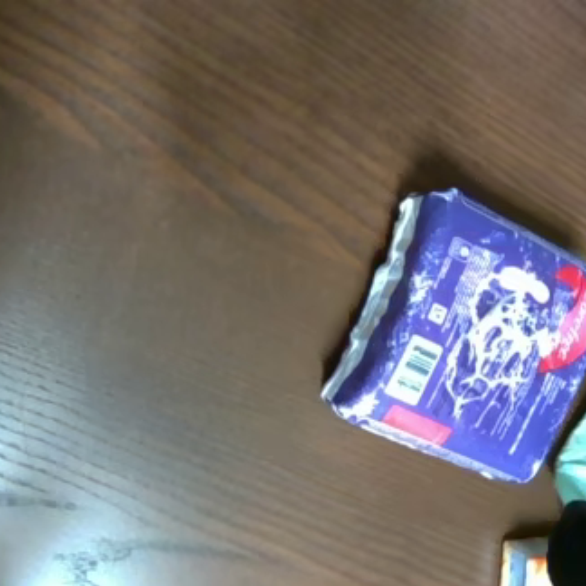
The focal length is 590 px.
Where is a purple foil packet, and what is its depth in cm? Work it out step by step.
Location: (458, 378)
Edges: (421, 450), (520, 229)
Size in pixels = √((520 − 421)² + (450 − 229)²) = 242 px
Real size ≈ 12.5 cm
Depth = focal length × real size ÷ size in pixels = 590 × 12.5 ÷ 242 = 30.5 cm
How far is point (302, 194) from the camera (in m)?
0.329
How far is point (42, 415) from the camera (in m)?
0.313
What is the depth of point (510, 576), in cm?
38.2
